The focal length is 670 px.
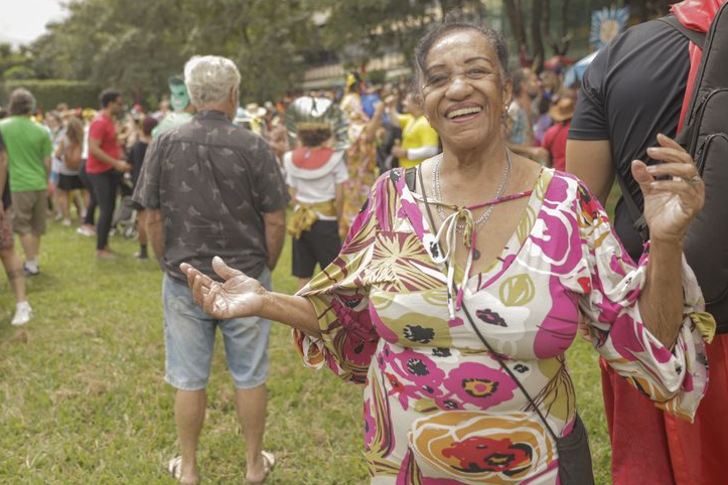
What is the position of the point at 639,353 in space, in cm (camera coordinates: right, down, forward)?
(68, 27, 165)

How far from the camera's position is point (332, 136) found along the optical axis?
553 centimetres

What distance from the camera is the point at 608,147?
2.13m

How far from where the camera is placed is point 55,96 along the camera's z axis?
48606 millimetres

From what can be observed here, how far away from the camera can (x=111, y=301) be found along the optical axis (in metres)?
6.62

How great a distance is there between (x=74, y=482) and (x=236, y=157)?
6.17 ft

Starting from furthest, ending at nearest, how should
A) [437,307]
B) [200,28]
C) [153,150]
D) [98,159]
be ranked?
[200,28] → [98,159] → [153,150] → [437,307]

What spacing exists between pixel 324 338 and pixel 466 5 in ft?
71.2

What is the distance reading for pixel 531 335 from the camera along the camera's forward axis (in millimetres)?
1639

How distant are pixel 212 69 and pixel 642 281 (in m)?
2.31

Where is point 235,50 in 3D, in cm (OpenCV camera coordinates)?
(-608, -905, 3142)

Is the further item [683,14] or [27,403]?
[27,403]

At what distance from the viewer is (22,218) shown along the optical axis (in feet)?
23.5

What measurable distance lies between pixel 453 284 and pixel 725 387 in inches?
33.3

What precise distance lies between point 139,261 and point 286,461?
5539 mm

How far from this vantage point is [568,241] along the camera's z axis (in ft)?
5.45

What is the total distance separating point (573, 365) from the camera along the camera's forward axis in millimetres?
4677

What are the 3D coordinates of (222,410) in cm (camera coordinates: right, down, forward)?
(-90, 107, 424)

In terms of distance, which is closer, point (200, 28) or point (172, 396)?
point (172, 396)

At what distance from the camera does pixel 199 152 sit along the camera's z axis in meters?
3.11

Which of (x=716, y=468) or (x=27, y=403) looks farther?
(x=27, y=403)

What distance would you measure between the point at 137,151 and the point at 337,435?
5.55 metres

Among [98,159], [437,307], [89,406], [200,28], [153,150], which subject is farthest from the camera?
[200,28]
